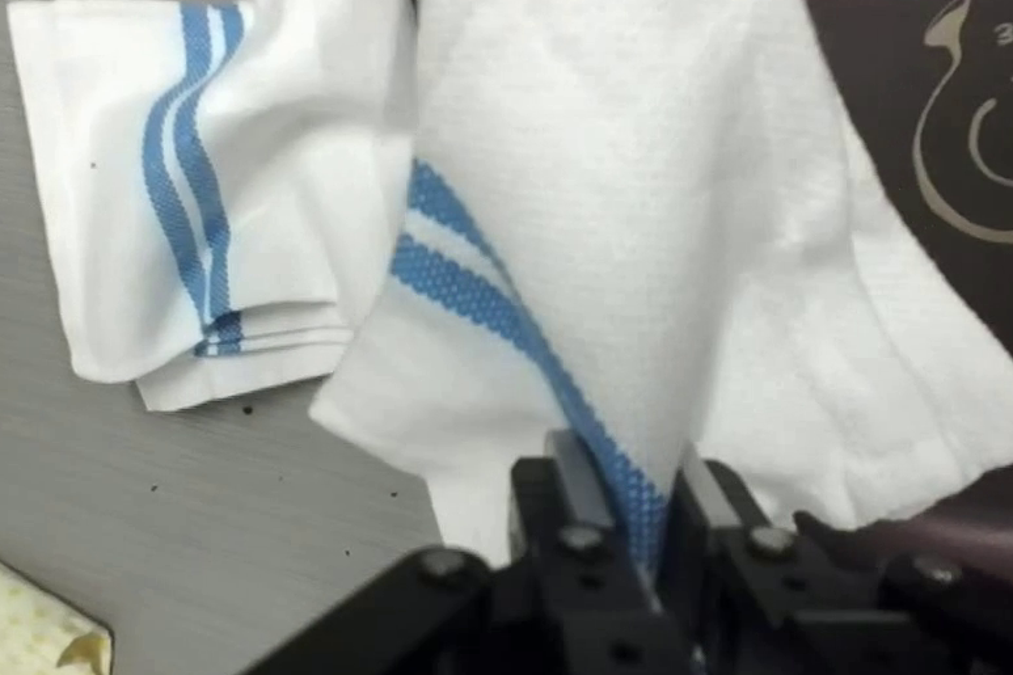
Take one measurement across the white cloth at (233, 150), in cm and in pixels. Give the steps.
True size ~ 14.4 cm
Endpoints: (207, 5), (277, 383)
Size in the image = sqrt((277 - 207)**2 + (383 - 5)**2) = 384 px
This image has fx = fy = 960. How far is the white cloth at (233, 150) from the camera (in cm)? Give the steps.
Distance = focal length * true size / size in the image = 960 * 14.4 / 384 = 36.0 cm
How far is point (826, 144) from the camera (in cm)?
15.6
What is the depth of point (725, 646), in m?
0.129
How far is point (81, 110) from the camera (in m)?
0.350
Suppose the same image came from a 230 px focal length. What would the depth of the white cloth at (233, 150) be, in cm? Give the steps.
Distance = focal length * true size / size in the image = 230 * 14.4 / 384 = 8.6 cm
